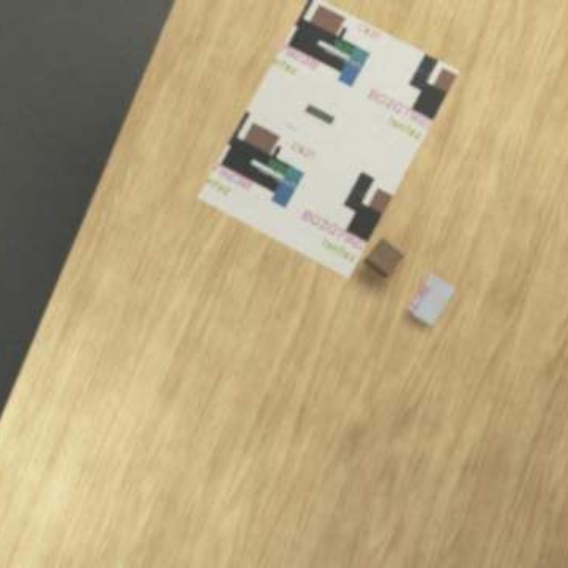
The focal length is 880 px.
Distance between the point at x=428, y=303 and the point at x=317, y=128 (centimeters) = 25.5
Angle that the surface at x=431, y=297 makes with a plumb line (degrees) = 90
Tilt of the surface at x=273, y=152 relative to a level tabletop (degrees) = 0
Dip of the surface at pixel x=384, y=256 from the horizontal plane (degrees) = 1
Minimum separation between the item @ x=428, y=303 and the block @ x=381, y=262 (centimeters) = 3.8
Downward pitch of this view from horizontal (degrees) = 83
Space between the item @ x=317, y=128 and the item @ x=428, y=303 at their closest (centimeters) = 7.9
